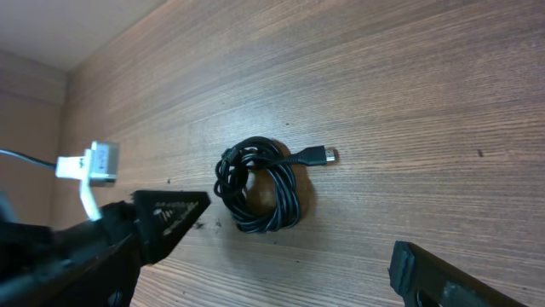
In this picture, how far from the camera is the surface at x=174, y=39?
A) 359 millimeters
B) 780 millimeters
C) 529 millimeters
C
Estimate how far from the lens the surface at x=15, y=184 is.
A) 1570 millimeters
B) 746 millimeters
B
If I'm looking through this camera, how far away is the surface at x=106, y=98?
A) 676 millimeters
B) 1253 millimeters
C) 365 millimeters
A
